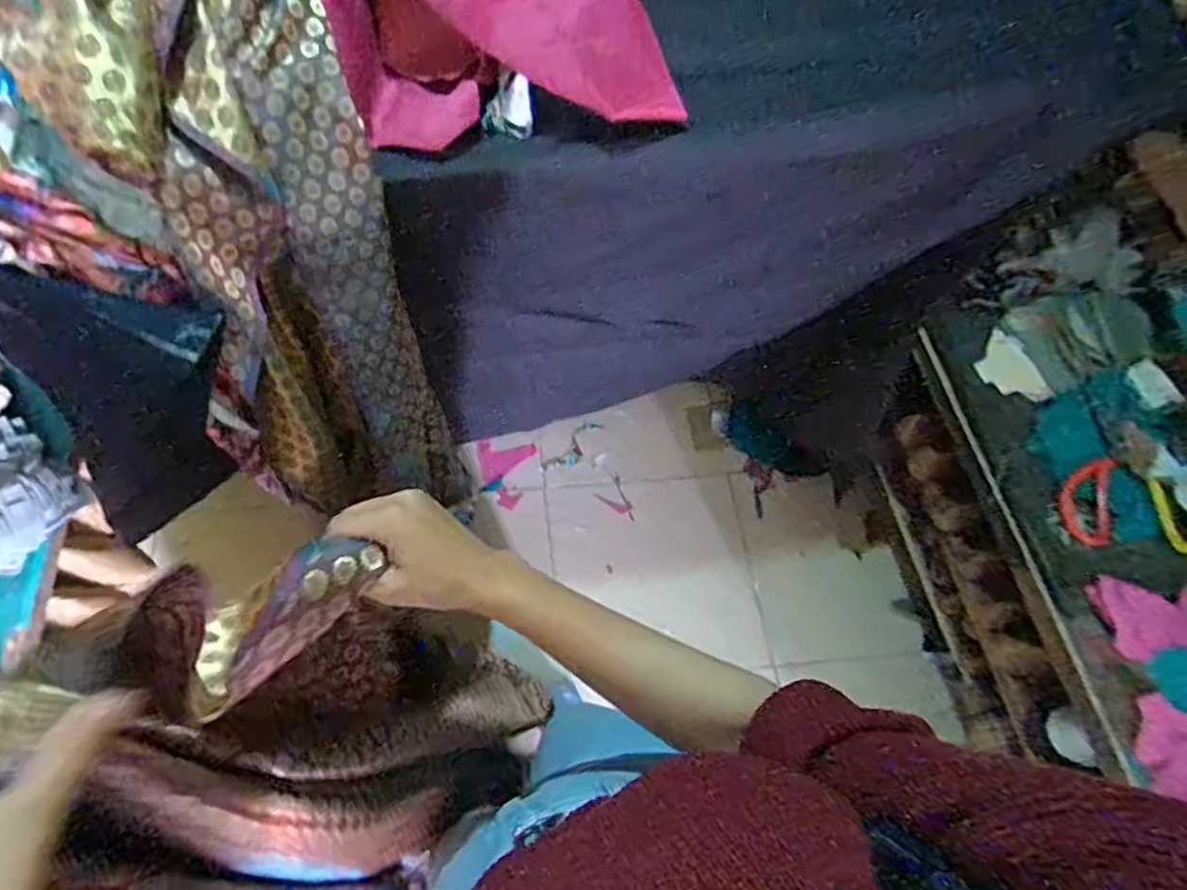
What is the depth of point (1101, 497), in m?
0.791
